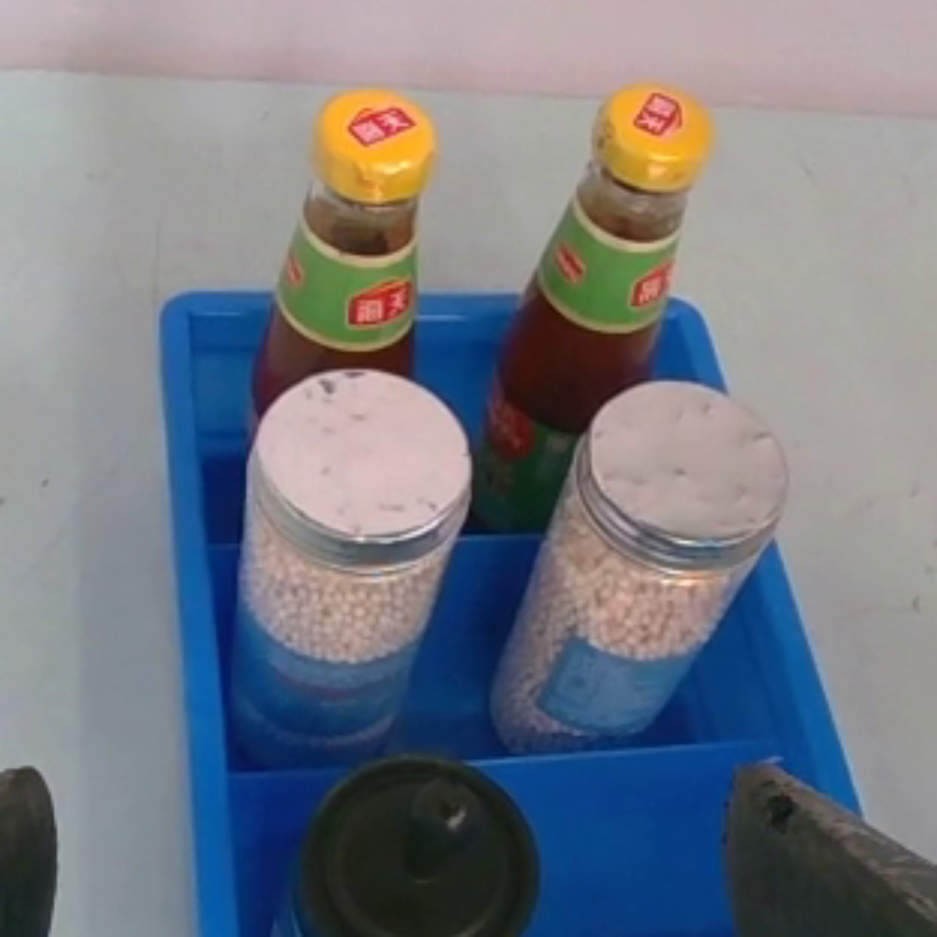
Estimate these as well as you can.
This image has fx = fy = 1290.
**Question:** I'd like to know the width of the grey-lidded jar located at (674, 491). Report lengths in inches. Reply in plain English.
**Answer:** Probably around 2.2 inches.

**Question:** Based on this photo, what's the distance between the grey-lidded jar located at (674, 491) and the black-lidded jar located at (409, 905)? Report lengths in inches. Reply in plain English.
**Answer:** Around 5.1 inches, point to point.

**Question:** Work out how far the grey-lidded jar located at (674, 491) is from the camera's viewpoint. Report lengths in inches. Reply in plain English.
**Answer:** It's about 13.7 inches away.

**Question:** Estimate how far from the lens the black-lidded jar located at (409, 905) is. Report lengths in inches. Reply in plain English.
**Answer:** Around 12.6 inches.

